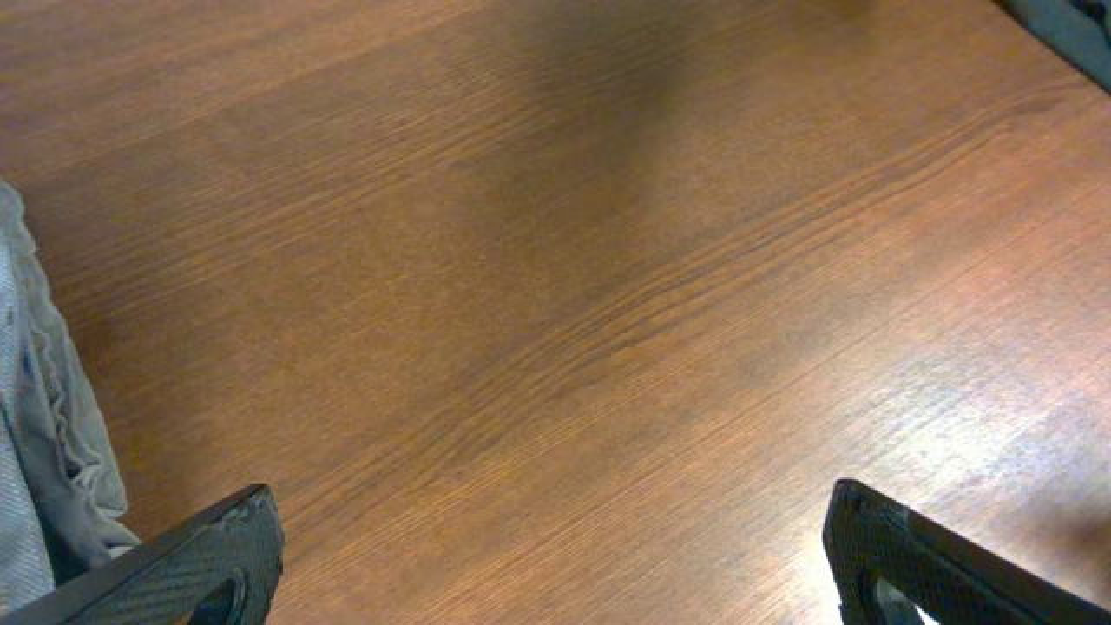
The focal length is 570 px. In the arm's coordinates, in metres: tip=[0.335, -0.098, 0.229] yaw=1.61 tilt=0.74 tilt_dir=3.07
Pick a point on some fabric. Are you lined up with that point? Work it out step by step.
Fabric: pixel (59, 434)
Where the gripper would land if lowered vertically: (512, 487)
Error right in the image ≈ -0.230 m
Error up in the image ≈ 0.023 m
Image right, in the arm's axes = (cos(yaw), sin(yaw)) = (cos(1.61), sin(1.61)) = (-0.039, 0.999)
Image up, in the arm's axes = (-sin(yaw), cos(yaw)) = (-0.999, -0.039)
Move = error right · image right + error up · image up = -0.230 · (-0.039, 0.999) + 0.023 · (-0.999, -0.039) = (-0.014, -0.231) m
Goal = tip + move = (0.335, -0.098) + (-0.014, -0.231) = (0.321, -0.329) m
Length of the move = √((-0.014)² + (-0.231)²) = 0.231 m
Lined up (within 0.02 m)? 0.231 ≥ 0.02, so no
